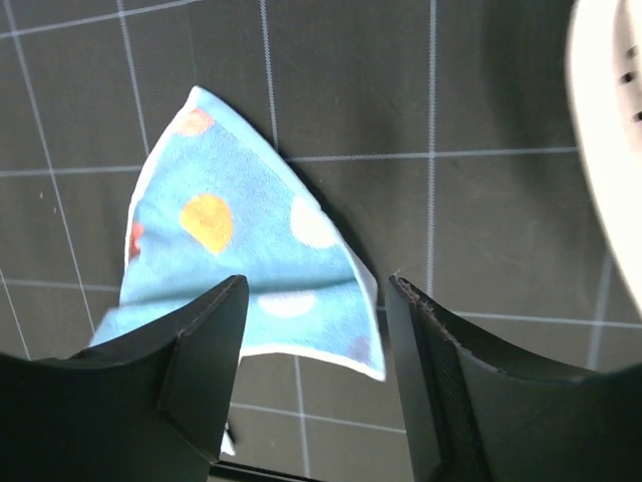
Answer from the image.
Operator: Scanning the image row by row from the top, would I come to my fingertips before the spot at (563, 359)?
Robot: yes
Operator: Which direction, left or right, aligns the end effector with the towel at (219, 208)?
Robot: left
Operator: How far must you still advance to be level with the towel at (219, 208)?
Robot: 12.4cm
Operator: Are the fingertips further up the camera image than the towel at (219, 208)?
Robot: no
